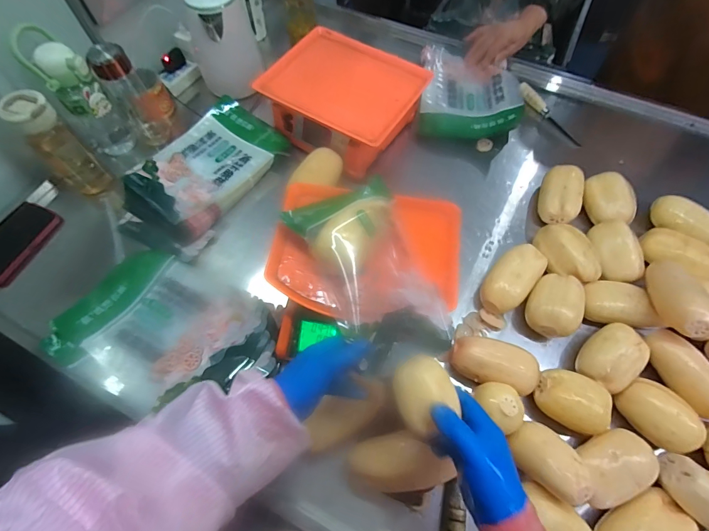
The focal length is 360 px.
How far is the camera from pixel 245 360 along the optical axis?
0.578 meters

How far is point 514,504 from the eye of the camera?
33.8 cm

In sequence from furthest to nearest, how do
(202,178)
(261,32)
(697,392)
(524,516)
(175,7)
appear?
1. (261,32)
2. (175,7)
3. (202,178)
4. (697,392)
5. (524,516)

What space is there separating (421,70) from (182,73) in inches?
22.35

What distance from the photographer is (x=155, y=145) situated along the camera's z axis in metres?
0.808

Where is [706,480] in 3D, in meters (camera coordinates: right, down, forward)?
(0.453, 0.277, 0.464)

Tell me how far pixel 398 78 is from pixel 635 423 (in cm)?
72.7

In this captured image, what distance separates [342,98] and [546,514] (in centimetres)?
75.6

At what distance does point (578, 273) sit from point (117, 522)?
2.218 ft

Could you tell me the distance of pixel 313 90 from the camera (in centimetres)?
72.7

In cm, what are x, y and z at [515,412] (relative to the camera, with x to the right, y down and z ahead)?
(21.9, 20.0, 49.0)

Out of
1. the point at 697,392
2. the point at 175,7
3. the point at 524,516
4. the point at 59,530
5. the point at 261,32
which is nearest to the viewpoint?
the point at 59,530

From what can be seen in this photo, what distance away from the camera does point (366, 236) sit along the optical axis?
50.0cm

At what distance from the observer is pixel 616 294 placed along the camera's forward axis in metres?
0.596

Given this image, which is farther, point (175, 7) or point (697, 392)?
point (175, 7)

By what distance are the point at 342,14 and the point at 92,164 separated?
1.079 metres

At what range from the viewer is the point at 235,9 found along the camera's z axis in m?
0.738

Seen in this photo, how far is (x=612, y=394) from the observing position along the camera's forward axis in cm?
54.3

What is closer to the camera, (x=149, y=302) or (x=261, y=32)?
(x=149, y=302)

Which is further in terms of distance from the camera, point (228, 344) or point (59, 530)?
point (228, 344)

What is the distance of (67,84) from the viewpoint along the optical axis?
25.27 inches

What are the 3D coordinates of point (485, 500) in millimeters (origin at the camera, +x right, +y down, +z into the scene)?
(127, 228, 350)

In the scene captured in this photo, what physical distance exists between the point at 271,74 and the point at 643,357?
0.812 metres
